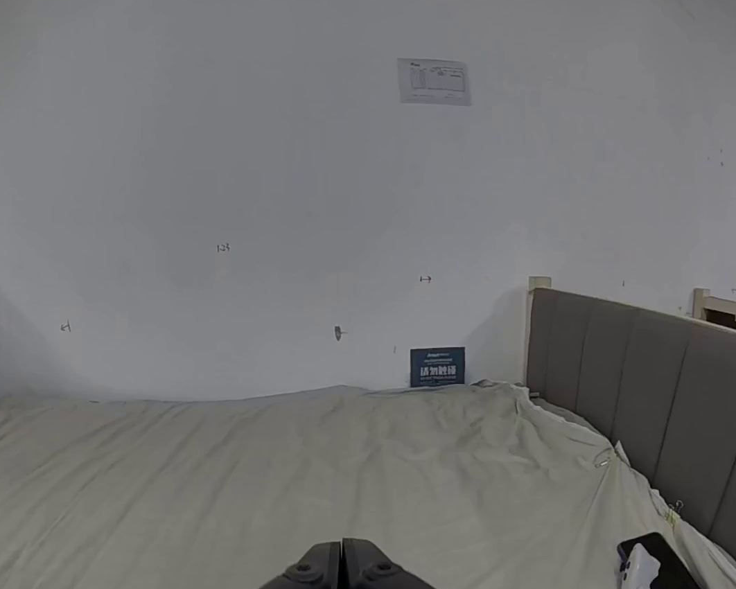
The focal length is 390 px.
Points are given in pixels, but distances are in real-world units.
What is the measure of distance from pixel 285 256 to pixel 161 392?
24.38 inches

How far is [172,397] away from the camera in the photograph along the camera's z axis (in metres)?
1.177

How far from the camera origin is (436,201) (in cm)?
118.4

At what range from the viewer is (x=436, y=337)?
47.84 inches

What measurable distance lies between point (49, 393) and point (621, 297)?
2155mm

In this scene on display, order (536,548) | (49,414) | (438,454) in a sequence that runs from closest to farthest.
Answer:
1. (536,548)
2. (438,454)
3. (49,414)

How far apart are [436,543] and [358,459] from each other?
0.916 feet

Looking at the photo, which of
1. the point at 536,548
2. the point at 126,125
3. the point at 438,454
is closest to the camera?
the point at 536,548

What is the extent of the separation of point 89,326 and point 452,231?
125.2 centimetres

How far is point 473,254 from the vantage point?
1203mm

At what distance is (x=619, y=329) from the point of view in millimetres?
682

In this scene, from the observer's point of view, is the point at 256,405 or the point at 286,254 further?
the point at 286,254

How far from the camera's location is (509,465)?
2.145ft

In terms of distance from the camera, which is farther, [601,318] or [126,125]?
[126,125]

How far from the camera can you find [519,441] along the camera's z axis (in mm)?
737

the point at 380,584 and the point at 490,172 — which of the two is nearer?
the point at 380,584

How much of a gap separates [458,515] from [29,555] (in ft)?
2.268

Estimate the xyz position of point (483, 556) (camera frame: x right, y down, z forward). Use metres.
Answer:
(0.161, 0.339, 0.429)

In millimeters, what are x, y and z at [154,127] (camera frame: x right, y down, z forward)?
(-675, -577, 1113)

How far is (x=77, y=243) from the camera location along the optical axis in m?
1.120

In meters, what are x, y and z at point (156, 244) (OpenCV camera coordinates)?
(-0.666, -0.184, 1.142)

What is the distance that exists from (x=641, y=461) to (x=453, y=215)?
2.813 ft

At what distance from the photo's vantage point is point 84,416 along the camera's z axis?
94.9cm
